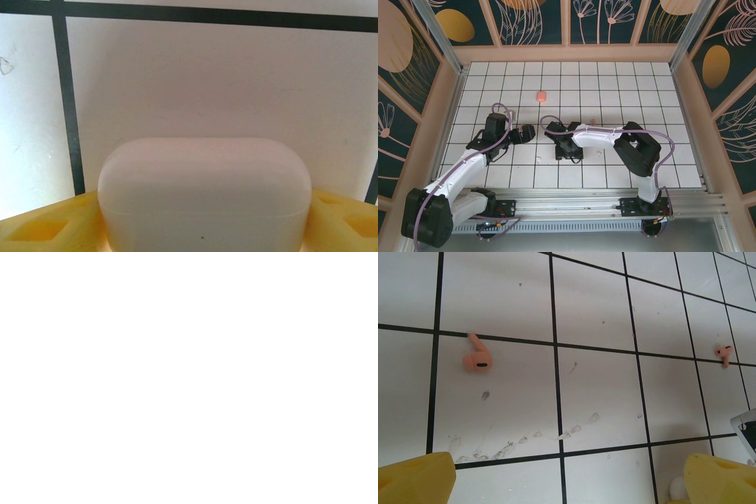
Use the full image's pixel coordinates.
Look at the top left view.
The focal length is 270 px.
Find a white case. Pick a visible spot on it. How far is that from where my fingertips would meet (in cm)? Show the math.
Where the fingertips would meet: at (204, 201), depth ≈ 9.3 cm
White case: at (204, 188), depth ≈ 6.9 cm
Ahead = object depth - fingertip depth = 6.9 - 9.3 = -2.4 cm
Right of the fingertips ≈ -0.1 cm
Down from the fingertips ≈ -1.2 cm
Straight-line distance = sqrt(ahead^2 + right^2 + down^2) = sqrt((-2.4)^2 + (-0.1)^2 + (-1.2)^2) = 2.7 cm
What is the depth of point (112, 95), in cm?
8.1
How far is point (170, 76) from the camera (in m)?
0.078
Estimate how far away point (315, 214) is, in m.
0.073
